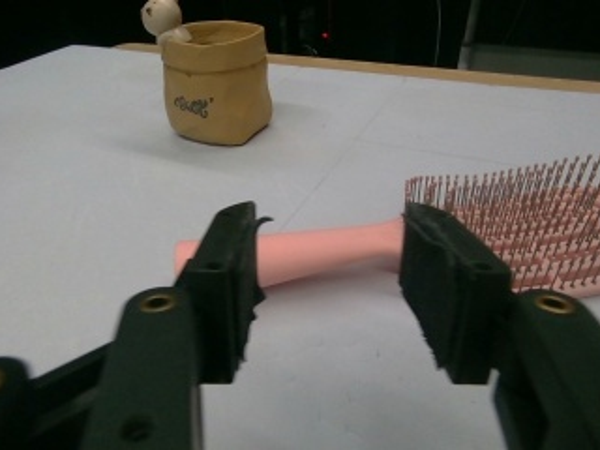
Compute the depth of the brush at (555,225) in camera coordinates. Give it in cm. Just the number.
20.8
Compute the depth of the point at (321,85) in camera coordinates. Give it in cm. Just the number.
41.3
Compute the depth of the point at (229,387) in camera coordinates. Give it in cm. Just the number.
15.7
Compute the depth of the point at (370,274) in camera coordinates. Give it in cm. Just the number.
20.0
